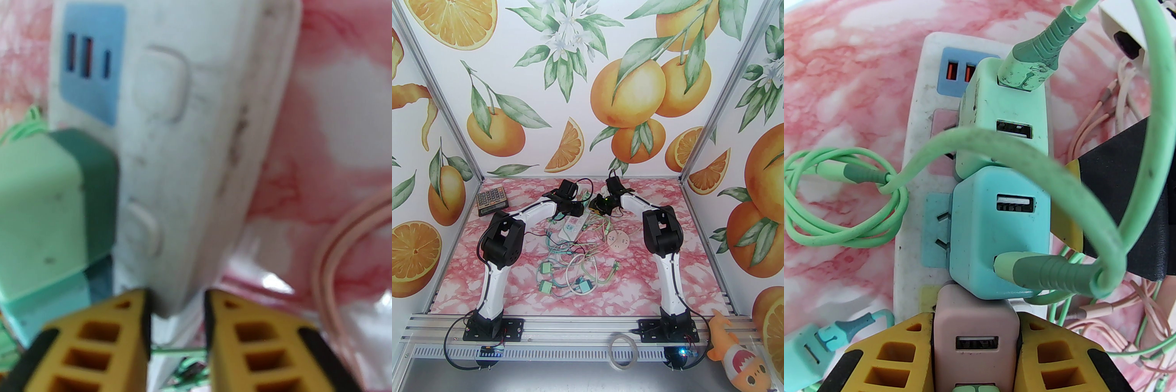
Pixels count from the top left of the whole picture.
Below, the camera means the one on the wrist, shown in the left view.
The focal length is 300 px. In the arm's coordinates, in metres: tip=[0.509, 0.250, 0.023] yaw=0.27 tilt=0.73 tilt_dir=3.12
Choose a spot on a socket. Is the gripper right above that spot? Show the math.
Socket: pixel (198, 76)
Spot straight below the gripper: (186, 307)
Gap right in the image: about 0.011 m
Gap up in the image: about 0.072 m
Image right, in the arm's axes = (cos(yaw), sin(yaw)) = (cos(0.27), sin(0.27)) = (0.964, 0.267)
Image up, in the arm's axes = (-sin(yaw), cos(yaw)) = (-0.267, 0.964)
Move = gap right * image right + gap up * image up = 0.011 * (0.964, 0.267) + 0.072 * (-0.267, 0.964) = (-0.009, 0.072) m
Goal = tip + move = (0.509, 0.250) + (-0.009, 0.072) = (0.500, 0.322) m
Distance to move = sqrt((-0.009)^2 + 0.072^2) = 0.073 m
Lined up (within 0.02 m)? 0.073 >= 0.02, so no
